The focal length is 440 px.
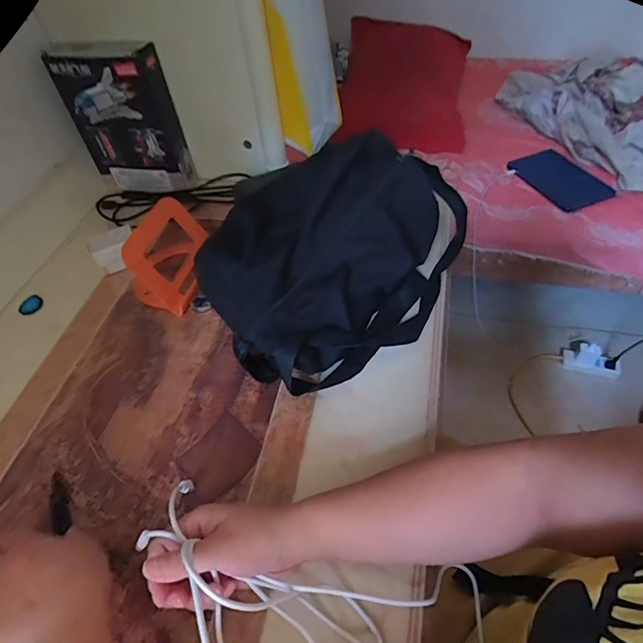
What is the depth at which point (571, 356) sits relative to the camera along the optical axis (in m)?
1.355

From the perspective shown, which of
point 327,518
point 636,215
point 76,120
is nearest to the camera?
point 327,518

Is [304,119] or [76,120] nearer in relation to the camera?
[304,119]

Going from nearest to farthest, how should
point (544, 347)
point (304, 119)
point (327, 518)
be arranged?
point (327, 518) < point (304, 119) < point (544, 347)

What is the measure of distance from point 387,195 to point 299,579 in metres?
0.413

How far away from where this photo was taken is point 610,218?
3.747 feet

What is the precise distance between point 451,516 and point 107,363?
16.48 inches

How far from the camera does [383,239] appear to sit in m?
0.538

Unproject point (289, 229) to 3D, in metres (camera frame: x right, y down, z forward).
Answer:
(-0.039, -0.112, 0.528)

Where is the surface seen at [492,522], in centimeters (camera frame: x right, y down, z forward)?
(13.1, 15.4, 33.4)

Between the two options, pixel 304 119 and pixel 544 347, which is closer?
pixel 304 119

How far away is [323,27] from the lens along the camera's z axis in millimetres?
511

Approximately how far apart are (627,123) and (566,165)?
1.013ft

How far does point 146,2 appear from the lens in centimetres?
57.3

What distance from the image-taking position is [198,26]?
579mm

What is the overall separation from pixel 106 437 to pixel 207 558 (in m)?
0.216

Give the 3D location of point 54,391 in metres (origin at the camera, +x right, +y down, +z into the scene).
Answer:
(-0.313, 0.082, 0.511)

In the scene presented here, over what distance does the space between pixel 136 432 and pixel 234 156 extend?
0.478m

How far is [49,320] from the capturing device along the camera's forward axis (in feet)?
1.949

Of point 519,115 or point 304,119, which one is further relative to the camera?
point 519,115

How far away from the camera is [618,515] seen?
11.12 inches

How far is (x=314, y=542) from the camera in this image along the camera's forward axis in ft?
1.102

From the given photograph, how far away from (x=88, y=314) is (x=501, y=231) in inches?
39.95
